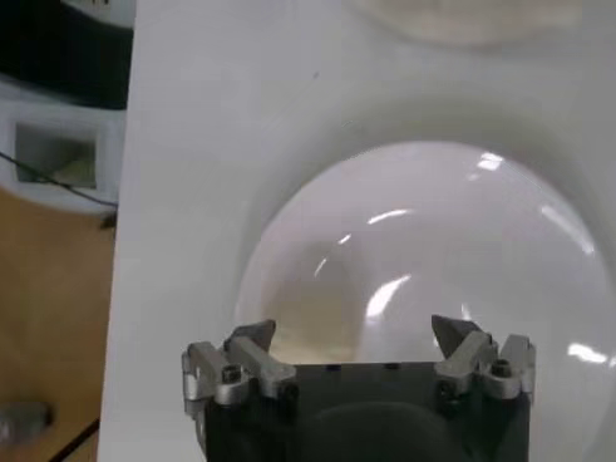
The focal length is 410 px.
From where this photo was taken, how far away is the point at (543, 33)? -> 13.9 inches
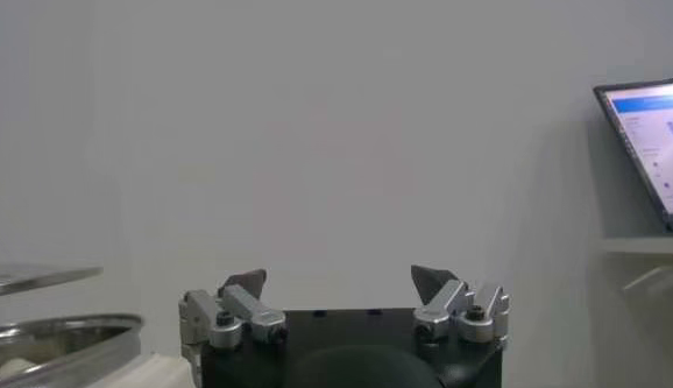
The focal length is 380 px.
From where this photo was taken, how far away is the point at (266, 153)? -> 23.1 inches
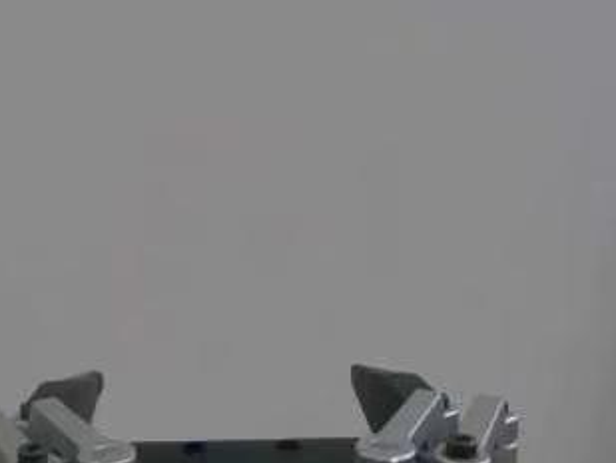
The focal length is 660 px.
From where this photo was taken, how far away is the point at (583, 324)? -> 24.9 inches
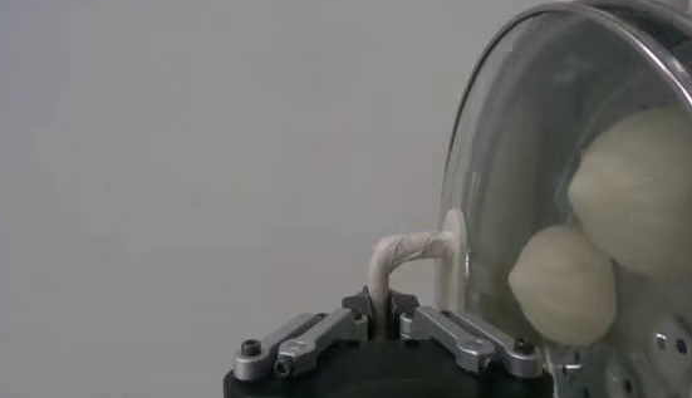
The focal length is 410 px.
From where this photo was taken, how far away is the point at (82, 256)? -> 18.1 inches
